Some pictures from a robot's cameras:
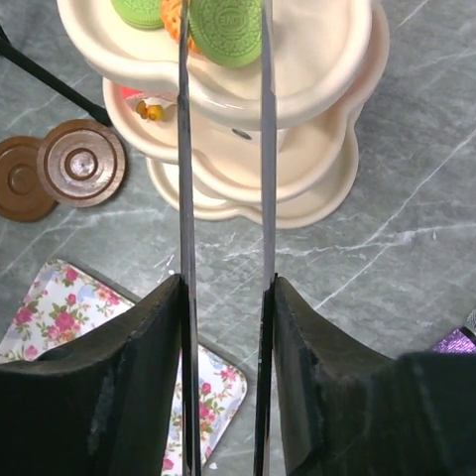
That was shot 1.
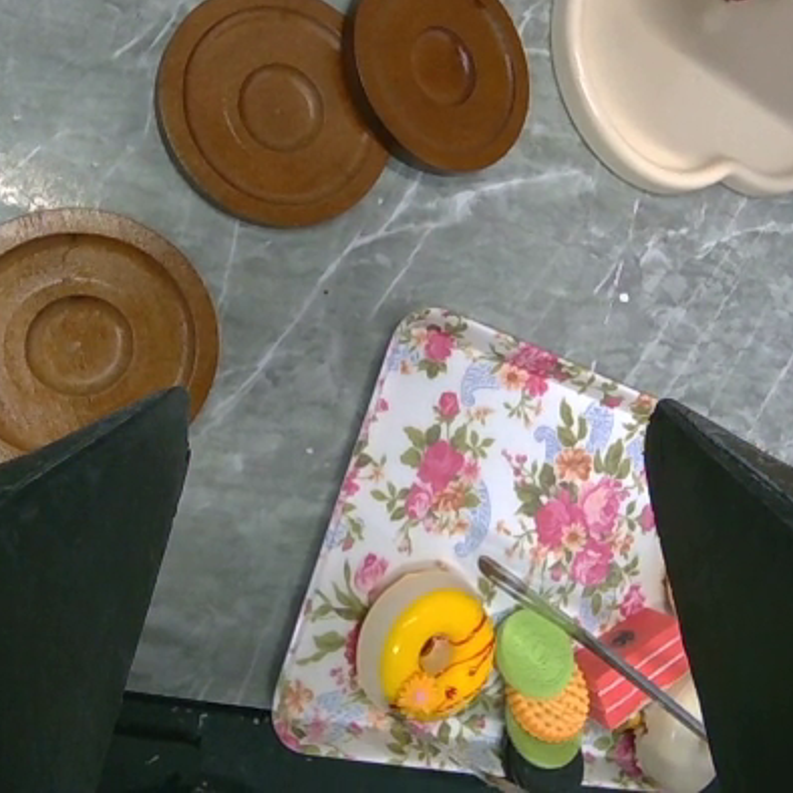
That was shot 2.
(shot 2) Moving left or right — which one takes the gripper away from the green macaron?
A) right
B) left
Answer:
B
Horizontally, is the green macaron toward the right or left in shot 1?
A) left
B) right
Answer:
A
